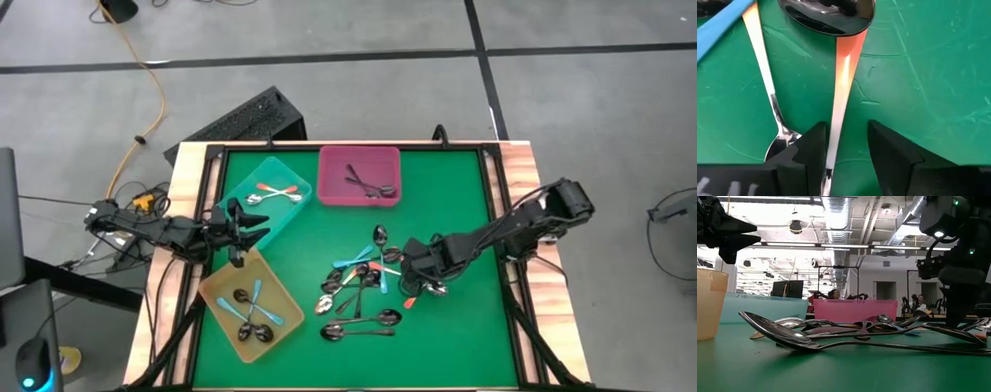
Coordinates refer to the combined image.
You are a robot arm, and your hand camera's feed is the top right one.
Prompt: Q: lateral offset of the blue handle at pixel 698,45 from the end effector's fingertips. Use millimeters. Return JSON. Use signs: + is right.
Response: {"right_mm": -90}

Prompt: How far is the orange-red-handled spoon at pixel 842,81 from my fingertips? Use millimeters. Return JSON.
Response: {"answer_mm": 29}

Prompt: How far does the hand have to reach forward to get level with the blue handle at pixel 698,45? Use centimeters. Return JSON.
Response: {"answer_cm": 1.4}

